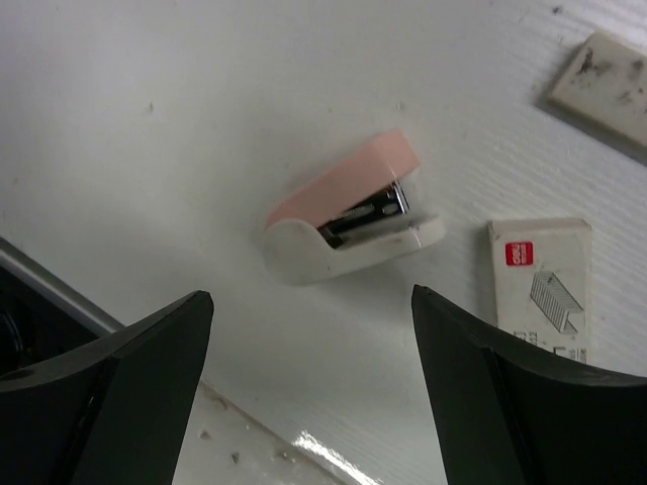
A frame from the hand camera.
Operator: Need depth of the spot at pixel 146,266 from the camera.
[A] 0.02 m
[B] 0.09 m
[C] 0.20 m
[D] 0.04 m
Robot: [C]
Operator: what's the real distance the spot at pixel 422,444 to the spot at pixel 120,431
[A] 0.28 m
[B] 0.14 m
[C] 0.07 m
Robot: [B]
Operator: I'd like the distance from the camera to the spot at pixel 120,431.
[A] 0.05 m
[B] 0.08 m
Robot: [B]
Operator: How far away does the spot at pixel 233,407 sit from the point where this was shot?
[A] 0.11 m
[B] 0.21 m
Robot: [B]
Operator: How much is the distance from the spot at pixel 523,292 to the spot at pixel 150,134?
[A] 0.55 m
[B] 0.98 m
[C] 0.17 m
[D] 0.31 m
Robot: [C]
